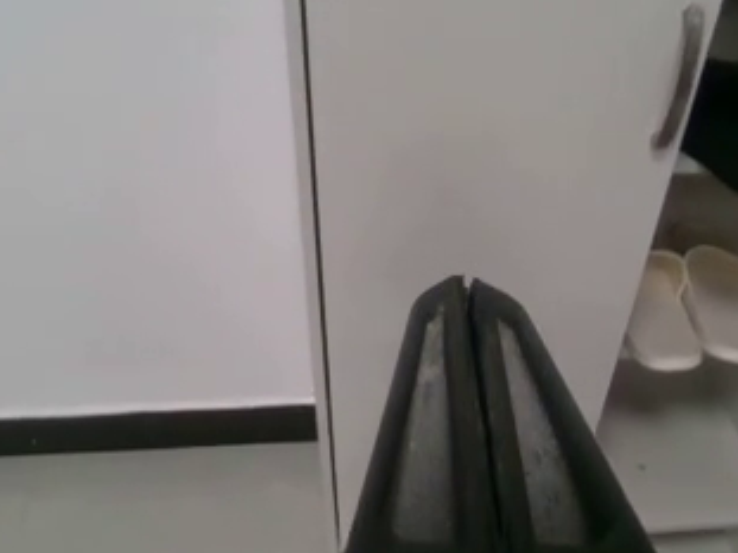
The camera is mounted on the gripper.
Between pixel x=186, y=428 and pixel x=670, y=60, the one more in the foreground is pixel x=670, y=60.
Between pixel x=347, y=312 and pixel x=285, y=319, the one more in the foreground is pixel x=347, y=312.
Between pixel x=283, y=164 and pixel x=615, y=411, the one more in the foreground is pixel x=283, y=164.
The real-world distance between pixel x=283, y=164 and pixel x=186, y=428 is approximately 405 millimetres.
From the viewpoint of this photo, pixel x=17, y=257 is 836 millimetres away.
